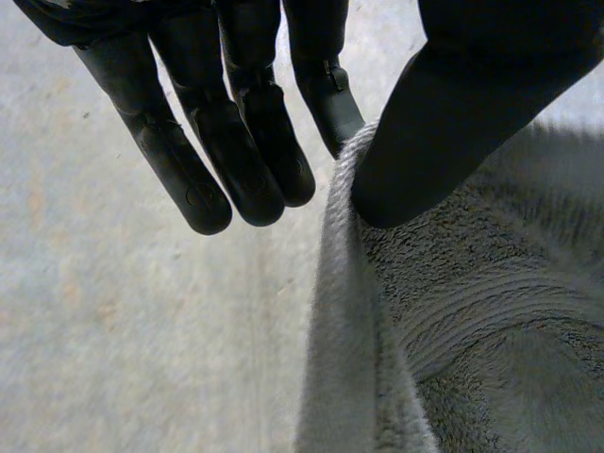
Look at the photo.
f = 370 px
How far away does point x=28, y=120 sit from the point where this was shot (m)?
It's about 0.615 meters away.
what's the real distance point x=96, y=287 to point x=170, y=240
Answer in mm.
Close to 141 millimeters.
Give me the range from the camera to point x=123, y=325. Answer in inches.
24.5 inches from the camera.
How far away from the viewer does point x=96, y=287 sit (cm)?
Roughly 61.7 centimeters.
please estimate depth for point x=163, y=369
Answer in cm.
Looks like 63.5 centimeters.
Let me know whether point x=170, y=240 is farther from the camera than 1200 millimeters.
No.
